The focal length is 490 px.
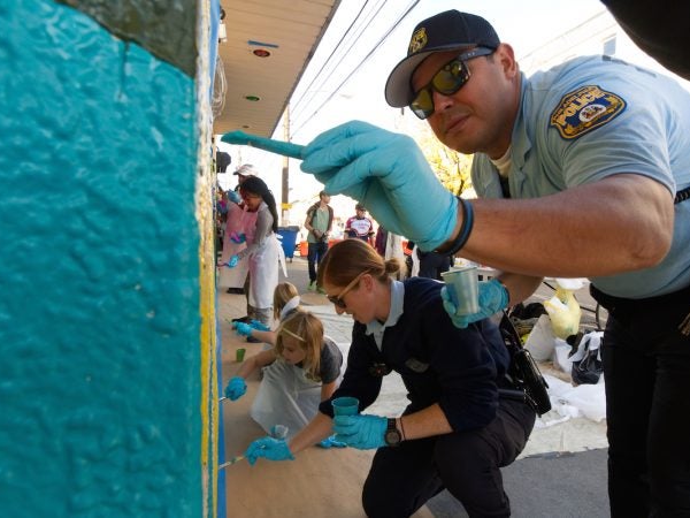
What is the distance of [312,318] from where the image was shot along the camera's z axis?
9.12 ft

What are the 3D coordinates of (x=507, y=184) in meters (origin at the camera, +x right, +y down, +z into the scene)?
(0.48, -0.22, 1.43)

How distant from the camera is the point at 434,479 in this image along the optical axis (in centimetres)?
201

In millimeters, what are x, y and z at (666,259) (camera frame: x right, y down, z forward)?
(746, 1, 1125)

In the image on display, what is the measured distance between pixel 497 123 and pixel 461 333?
0.74m

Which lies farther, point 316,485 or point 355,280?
point 316,485

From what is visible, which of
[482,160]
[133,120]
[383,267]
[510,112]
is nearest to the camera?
[133,120]

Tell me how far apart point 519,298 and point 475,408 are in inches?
15.8

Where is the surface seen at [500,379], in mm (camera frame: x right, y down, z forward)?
(618, 476, 1944)

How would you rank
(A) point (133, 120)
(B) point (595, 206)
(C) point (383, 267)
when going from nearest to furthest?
(A) point (133, 120), (B) point (595, 206), (C) point (383, 267)

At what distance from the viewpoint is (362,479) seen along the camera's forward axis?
7.79 feet

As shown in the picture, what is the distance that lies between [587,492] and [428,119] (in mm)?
1875

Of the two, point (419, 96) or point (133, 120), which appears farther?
point (419, 96)

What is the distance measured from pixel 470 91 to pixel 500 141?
0.58ft

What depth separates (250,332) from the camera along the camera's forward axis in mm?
3721

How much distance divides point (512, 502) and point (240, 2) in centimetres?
356

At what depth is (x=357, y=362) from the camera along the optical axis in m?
2.06

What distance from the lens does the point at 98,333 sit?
1.23 feet

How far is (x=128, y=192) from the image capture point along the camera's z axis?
37 centimetres

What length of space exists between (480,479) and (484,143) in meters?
1.13

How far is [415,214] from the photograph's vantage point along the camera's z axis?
2.47 ft

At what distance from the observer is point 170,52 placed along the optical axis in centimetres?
36

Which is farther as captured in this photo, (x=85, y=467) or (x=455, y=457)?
(x=455, y=457)
